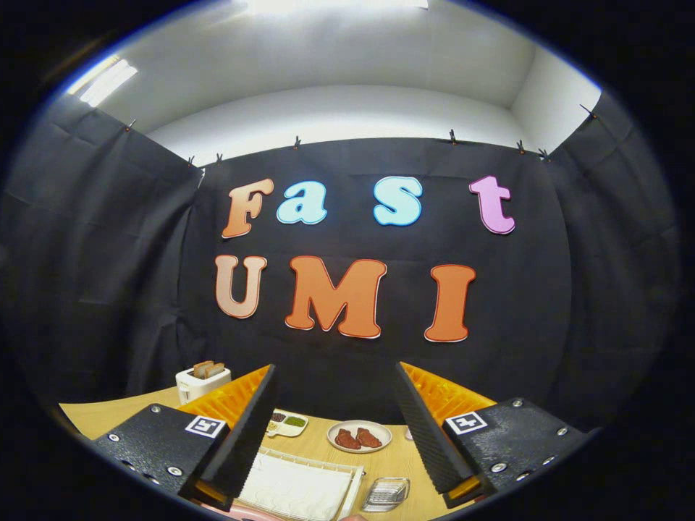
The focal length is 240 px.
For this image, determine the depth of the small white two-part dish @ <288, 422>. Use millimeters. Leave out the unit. 572
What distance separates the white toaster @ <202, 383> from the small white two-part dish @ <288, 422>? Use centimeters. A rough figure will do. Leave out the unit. 31
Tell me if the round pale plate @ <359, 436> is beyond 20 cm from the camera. yes
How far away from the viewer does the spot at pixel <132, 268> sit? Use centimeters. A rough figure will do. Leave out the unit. 75
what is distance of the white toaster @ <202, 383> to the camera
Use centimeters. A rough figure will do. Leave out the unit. 51
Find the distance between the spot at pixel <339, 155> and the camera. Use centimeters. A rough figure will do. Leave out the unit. 101
